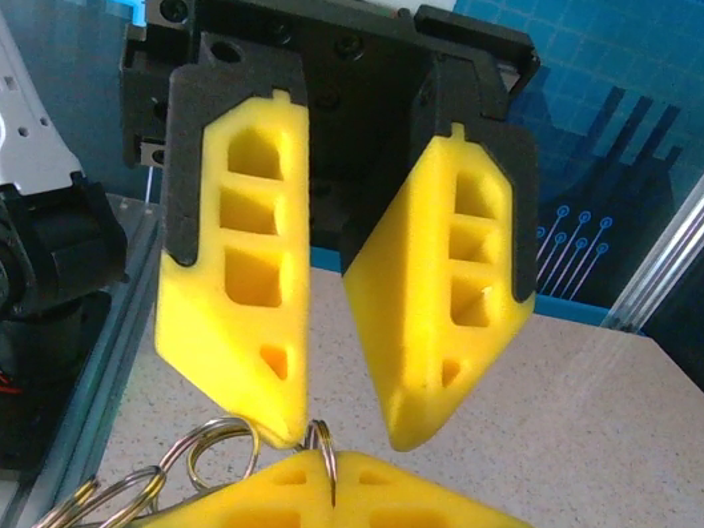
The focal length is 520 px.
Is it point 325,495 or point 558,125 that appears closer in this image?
point 325,495

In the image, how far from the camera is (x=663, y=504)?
1.584ft

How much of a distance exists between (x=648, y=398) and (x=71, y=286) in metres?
0.644

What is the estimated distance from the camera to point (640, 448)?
1.793 ft

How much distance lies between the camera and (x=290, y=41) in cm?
11.1

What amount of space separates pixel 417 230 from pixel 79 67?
1.981 feet

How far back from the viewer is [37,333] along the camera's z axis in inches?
13.05

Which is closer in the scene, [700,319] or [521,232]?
[521,232]

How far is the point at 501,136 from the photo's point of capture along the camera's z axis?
0.385 ft

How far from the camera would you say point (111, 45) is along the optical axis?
0.570m

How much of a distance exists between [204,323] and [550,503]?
445 millimetres

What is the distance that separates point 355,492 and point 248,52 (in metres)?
0.084

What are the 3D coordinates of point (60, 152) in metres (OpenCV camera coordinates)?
(-0.184, -0.071, 0.322)

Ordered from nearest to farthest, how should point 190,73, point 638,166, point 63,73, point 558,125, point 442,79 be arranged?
point 190,73
point 442,79
point 63,73
point 558,125
point 638,166

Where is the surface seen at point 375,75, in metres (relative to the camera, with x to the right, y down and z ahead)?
(0.005, -0.043, 0.121)

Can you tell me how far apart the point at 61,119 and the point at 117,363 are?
34.5 centimetres

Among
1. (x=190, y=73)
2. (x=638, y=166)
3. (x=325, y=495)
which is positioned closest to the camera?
(x=325, y=495)

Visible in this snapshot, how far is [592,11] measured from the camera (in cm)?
62.2

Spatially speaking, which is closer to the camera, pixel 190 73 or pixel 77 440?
pixel 190 73

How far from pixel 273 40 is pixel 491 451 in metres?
0.445

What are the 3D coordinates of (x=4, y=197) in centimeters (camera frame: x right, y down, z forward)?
(-19.8, -3.8, 28.7)

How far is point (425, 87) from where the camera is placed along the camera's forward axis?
121 mm

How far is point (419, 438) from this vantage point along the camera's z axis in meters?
0.102
